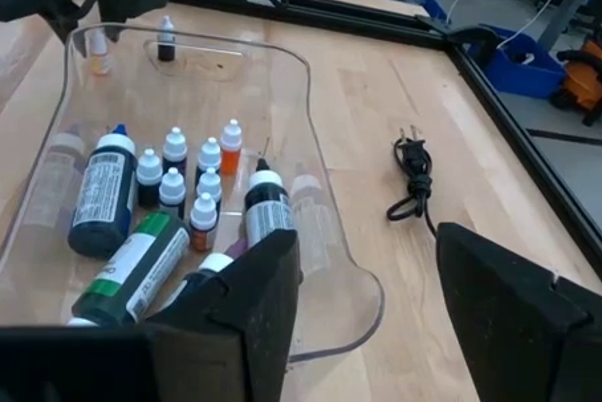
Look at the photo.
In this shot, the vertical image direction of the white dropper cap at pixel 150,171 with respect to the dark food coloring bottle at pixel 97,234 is up.
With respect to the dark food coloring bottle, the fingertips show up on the right side of the frame.
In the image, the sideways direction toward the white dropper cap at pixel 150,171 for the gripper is left.
